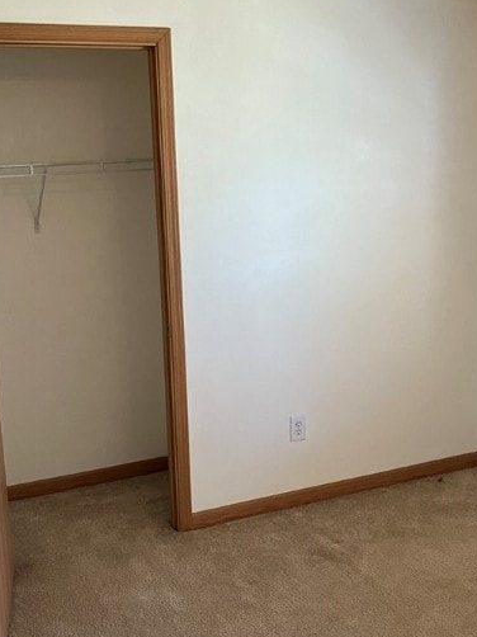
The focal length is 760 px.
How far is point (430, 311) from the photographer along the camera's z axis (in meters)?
3.70

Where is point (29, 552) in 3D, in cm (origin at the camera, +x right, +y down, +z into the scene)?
(-88, 99, 313)

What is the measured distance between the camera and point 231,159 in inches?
123

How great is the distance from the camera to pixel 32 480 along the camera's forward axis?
3698 mm

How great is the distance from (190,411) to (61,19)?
1.61m

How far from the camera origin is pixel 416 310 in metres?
3.66

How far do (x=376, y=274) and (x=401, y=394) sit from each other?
24.5 inches

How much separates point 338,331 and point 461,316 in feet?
2.34

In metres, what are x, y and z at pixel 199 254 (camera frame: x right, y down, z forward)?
(-0.16, -0.26, 3.14)

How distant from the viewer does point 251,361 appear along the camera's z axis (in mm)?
3336

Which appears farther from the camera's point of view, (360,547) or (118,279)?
(118,279)

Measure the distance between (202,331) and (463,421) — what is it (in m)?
1.56

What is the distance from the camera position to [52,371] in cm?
368

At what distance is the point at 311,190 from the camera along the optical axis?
10.9ft

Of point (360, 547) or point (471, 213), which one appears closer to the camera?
point (360, 547)

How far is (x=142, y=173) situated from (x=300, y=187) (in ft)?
2.81

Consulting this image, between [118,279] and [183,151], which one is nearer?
[183,151]

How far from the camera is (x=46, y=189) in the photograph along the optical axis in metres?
3.52

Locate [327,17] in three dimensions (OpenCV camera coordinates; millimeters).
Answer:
(370, -1248, 3210)

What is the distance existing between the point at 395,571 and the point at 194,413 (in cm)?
104

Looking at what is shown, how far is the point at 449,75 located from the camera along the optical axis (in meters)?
3.52
